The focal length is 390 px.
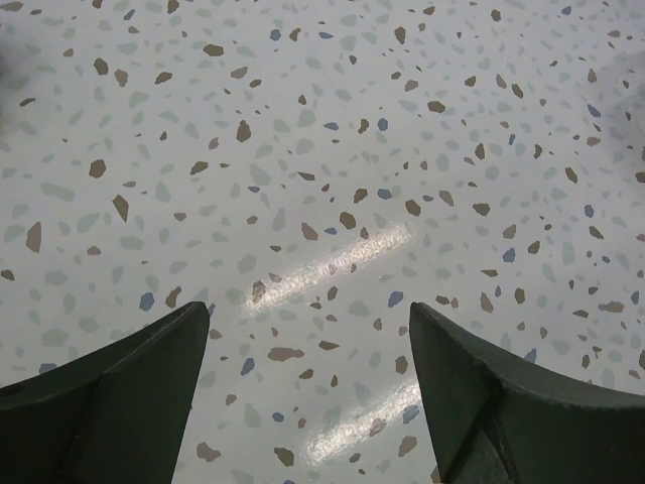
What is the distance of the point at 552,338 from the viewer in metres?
0.390

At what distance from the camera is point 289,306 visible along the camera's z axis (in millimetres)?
357

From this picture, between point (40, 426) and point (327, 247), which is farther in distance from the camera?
point (327, 247)

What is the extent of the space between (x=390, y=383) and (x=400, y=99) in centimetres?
30.2

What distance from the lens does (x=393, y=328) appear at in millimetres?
367

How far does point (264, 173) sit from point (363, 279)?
0.142 m

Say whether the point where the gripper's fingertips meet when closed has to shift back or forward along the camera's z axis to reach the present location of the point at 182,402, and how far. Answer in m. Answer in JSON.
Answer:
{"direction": "back", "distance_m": 0.026}

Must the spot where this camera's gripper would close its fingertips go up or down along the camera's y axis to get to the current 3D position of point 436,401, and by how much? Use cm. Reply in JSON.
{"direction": "down", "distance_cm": 2.1}

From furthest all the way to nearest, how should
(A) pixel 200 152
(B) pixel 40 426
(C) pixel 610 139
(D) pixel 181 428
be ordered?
(C) pixel 610 139, (A) pixel 200 152, (D) pixel 181 428, (B) pixel 40 426

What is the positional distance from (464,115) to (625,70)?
25.7 centimetres

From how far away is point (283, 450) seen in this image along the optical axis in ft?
1.063

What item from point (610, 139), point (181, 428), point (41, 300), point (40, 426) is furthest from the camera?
point (610, 139)

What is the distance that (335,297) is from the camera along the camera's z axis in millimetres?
366

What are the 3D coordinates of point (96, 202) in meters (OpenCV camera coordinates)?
(-0.211, -0.039, 0.353)

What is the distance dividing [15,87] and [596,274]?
0.616m

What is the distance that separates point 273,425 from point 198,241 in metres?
0.174

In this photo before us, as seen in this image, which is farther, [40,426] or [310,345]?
[310,345]

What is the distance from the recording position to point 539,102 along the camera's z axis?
47.2 centimetres

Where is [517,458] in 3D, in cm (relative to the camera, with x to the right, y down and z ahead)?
(3.3, 3.7, 6.7)

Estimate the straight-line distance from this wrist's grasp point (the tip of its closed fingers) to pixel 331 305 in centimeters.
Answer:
21.7

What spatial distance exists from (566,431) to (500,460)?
0.99 inches

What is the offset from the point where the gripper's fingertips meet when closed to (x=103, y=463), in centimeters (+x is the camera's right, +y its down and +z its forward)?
(-3.7, 1.9, -7.0)

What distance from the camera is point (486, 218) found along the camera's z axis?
0.415 m

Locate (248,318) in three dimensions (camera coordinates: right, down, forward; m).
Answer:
(-0.071, 0.065, 0.348)

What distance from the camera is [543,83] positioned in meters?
0.481

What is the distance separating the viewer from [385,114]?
1.411 feet
